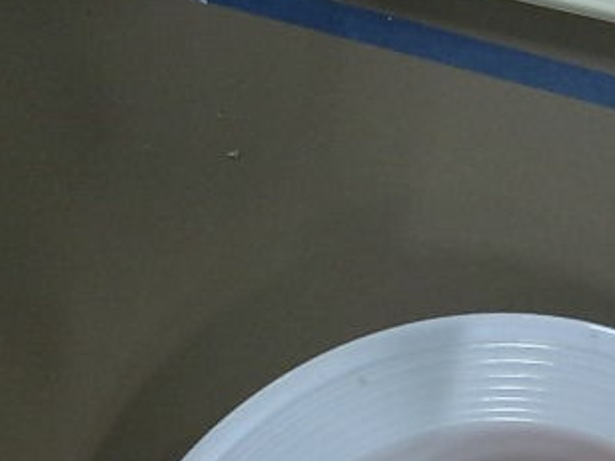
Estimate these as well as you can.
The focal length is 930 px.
### From the viewpoint of this shot, is the surface at column 186, row 180 under 59cm away?
a: No
b: Yes
b: Yes

### how far is it the surface at column 386, row 24 to the surface at column 186, row 180
a: 1.2cm
b: 4.1cm
c: 7.5cm
d: 2.2cm
c: 7.5cm

### Could you estimate how far the surface at column 100, row 310 is from the camera?
a: 27.5cm
b: 12.7cm
a: 27.5cm

### The surface at column 508, row 12 to the surface at column 110, row 376, how far?
a: 27.8cm
b: 48.4cm
c: 16.0cm
d: 84.3cm
c: 16.0cm

### Calculate the distance from the surface at column 572, row 212 to the surface at column 226, row 134.
a: 5.2cm
b: 10.6cm
b: 10.6cm

### What is the distance between the camera and the surface at column 508, row 12?
a: 4.2cm
b: 7.9cm
c: 28.1cm
d: 14.9cm
c: 28.1cm

### Range to the surface at column 386, row 24?
a: 28.0cm
b: 13.7cm
a: 28.0cm

